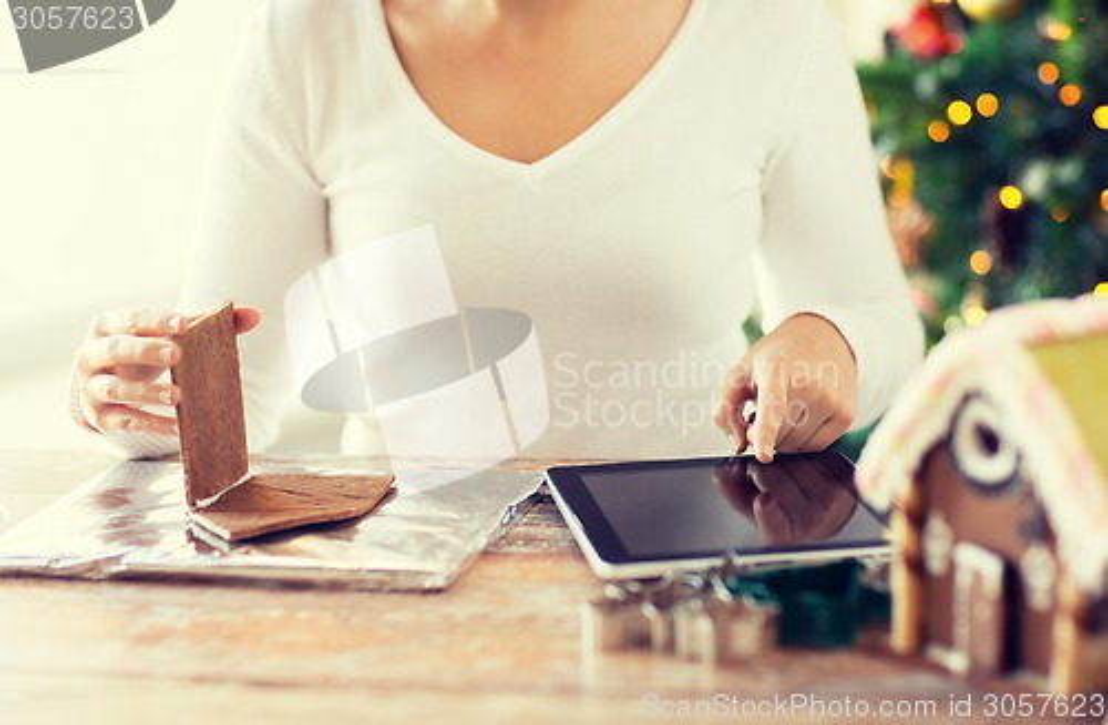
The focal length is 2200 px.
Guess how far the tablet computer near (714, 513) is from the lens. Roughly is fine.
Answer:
5ft
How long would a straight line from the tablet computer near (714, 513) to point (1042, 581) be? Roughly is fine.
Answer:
1ft
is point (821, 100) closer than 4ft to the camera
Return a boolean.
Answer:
false
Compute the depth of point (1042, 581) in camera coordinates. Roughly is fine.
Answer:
4ft
